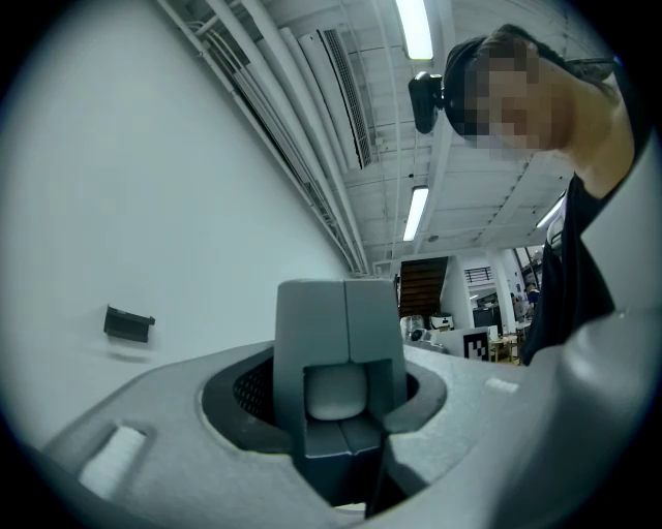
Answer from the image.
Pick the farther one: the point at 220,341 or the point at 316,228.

the point at 316,228

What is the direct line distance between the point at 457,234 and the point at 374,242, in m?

Roughly 1.84 m.

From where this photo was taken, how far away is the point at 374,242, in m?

Looks like 3.25 m.

